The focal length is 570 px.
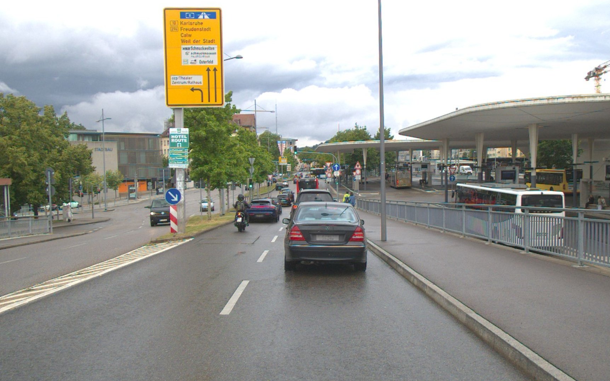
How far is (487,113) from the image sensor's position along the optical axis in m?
34.5

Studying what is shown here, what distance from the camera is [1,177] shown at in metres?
48.7

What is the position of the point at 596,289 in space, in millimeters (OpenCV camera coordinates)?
(4024, 1306, 7757)

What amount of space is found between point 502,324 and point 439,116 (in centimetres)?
3854

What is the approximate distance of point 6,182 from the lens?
46655mm

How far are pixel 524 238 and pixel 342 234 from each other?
4815mm

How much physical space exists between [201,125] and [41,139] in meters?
26.0

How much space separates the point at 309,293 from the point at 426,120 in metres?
41.2

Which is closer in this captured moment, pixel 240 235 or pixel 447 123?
pixel 240 235

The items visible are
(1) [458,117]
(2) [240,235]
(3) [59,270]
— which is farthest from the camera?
(1) [458,117]

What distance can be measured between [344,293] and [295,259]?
2.06m

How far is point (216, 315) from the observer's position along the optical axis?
7.33 m

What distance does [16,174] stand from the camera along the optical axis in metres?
52.2

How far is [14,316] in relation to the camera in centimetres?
731

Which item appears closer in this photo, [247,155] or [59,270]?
[59,270]

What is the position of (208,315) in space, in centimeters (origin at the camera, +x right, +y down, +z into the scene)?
(-124, 153, 734)

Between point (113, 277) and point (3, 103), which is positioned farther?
point (3, 103)

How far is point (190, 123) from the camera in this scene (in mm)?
32614

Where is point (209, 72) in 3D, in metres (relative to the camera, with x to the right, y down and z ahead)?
(-3.76, -4.43, 22.65)

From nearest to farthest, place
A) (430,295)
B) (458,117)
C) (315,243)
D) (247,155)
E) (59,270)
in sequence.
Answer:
1. (430,295)
2. (315,243)
3. (59,270)
4. (458,117)
5. (247,155)

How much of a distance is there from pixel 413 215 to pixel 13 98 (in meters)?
40.3

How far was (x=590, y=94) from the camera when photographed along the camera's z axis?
29.7 meters

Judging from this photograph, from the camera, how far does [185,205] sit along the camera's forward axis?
21.1 meters
